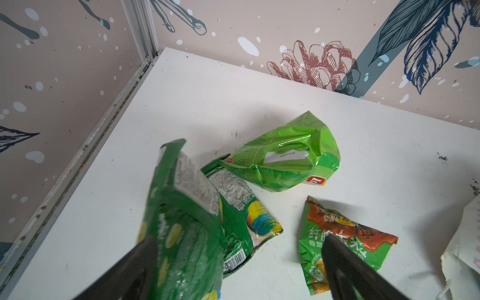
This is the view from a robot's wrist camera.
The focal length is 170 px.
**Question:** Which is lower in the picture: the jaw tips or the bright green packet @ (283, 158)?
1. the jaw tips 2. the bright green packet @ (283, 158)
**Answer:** 1. the jaw tips

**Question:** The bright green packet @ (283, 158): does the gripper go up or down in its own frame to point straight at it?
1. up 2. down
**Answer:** 2. down

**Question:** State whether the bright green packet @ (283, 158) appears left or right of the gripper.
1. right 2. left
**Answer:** 1. right

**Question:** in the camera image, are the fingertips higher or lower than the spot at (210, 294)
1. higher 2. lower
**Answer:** 1. higher

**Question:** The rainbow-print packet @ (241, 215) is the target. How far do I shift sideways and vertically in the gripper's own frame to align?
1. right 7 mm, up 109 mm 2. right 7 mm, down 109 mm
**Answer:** 2. right 7 mm, down 109 mm

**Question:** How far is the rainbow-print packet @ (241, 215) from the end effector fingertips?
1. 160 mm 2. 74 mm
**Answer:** 1. 160 mm

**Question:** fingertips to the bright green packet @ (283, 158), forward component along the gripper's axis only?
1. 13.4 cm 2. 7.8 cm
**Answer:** 1. 13.4 cm

